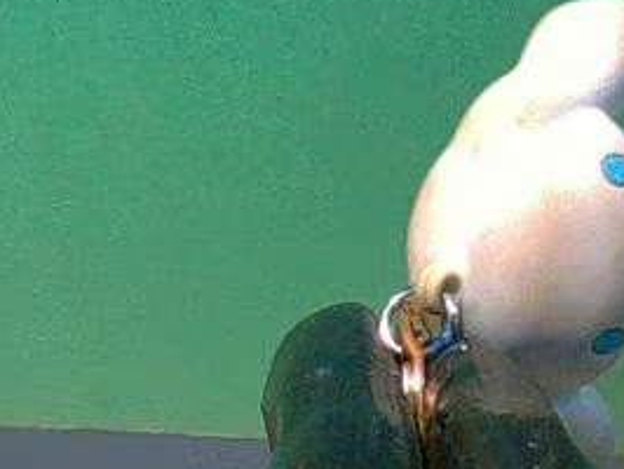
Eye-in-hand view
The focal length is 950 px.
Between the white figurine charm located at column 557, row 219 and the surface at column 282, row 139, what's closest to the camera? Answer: white figurine charm located at column 557, row 219
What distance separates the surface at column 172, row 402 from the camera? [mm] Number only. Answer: 322
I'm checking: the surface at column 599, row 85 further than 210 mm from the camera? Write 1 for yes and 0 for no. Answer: 0
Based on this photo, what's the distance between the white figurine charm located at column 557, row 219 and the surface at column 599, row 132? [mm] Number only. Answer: 11
